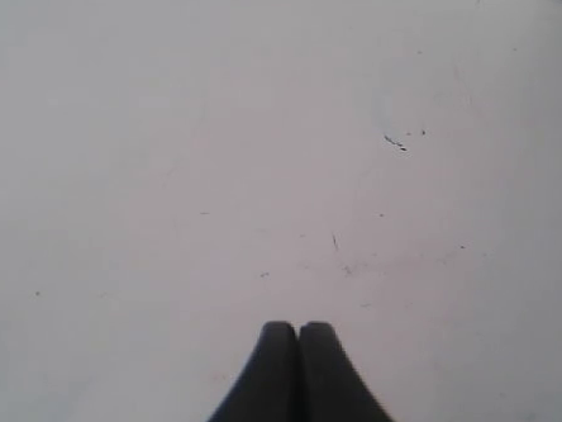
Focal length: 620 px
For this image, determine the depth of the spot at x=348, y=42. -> Roughly 370 millimeters
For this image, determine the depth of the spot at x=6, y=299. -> Roughly 261 millimeters
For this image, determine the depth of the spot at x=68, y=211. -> Roughly 292 millimeters
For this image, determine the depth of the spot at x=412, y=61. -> Roughly 354 millimeters
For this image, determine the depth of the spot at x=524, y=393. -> Roughly 223 millimeters
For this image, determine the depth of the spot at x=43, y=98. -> Roughly 350 millimeters
